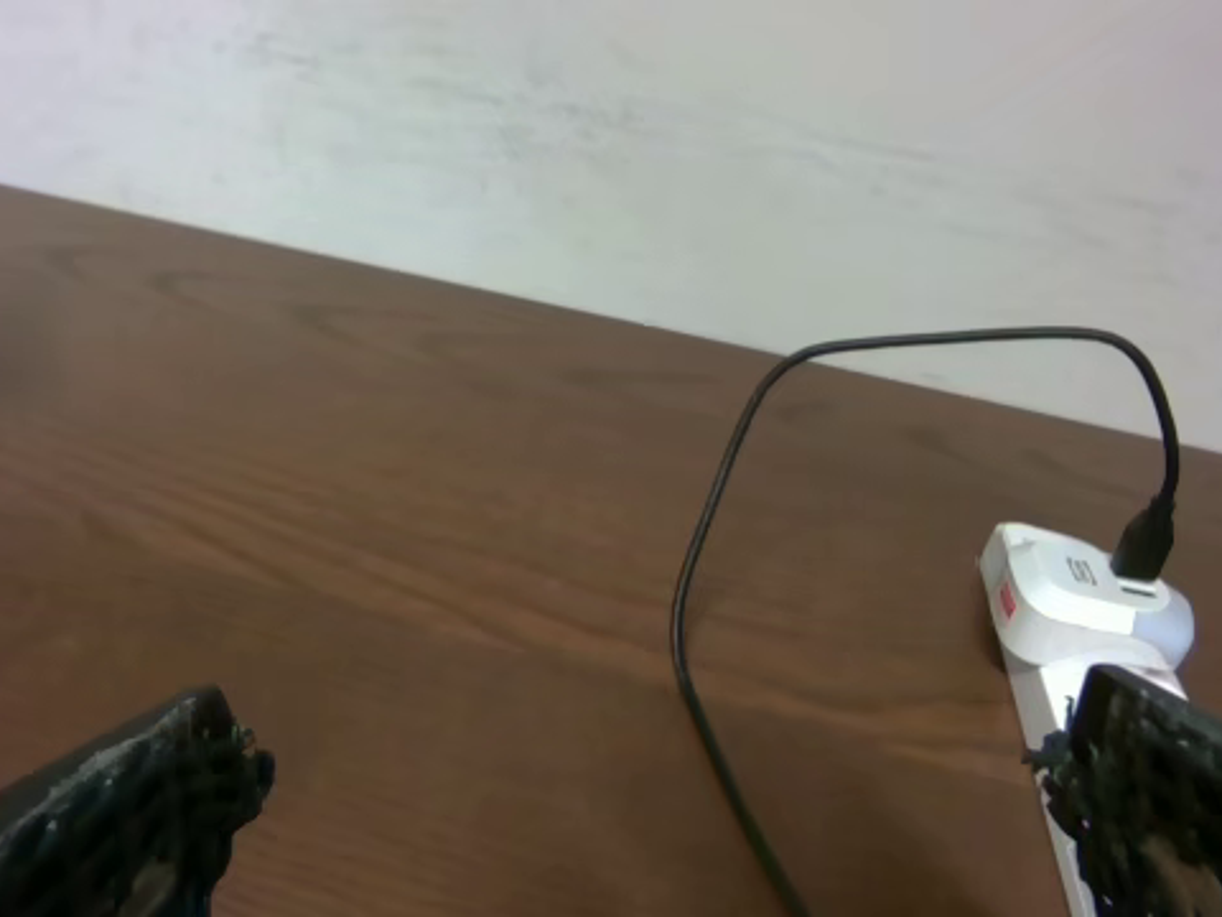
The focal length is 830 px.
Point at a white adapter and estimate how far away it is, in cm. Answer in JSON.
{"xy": [1083, 620], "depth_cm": 31.8}
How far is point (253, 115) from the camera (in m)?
0.60
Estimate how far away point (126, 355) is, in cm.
47.2
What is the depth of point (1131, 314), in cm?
53.6
